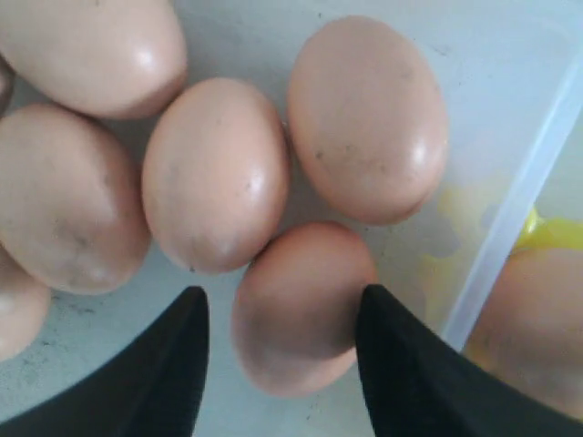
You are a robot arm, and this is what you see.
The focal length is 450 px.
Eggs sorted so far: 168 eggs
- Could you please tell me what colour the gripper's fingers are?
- The gripper's fingers are black.
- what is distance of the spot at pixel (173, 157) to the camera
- 11 cm
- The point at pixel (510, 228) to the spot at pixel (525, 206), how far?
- 1 cm
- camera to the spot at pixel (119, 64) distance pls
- 11 cm
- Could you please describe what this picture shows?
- It is a close-up view of several smooth, brown eggs lying in a pale, translucent container, with two dark gripper fingers reaching in from the bottom edge.
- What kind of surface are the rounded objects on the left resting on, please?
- A pale, greyish surface.
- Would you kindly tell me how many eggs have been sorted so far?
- 168 eggs.
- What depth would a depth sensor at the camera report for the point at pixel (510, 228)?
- 15 cm
